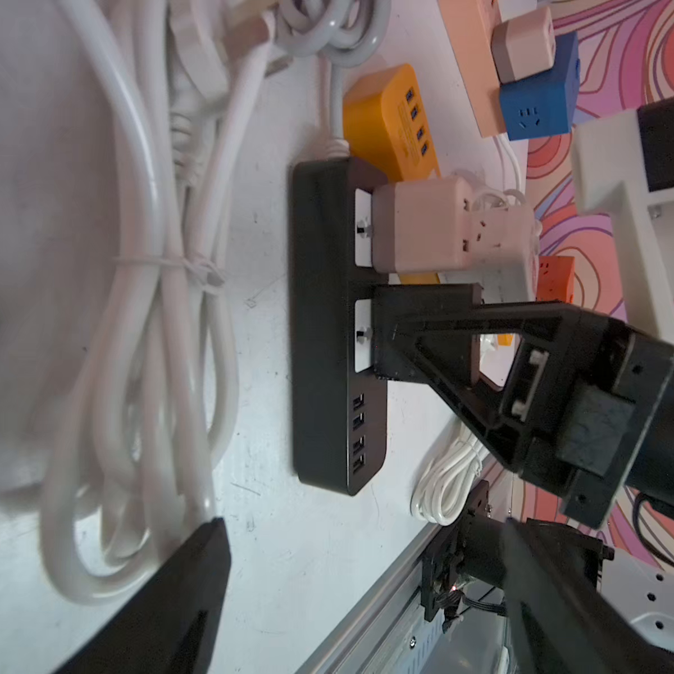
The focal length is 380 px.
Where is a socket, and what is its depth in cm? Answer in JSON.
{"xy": [322, 350], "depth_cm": 19.0}
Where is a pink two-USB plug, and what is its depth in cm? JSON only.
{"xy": [427, 228], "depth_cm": 18.4}
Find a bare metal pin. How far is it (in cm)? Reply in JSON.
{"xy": [363, 334], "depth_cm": 19.5}
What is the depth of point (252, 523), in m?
0.184
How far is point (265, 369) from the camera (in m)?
0.183
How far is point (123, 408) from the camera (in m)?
0.098
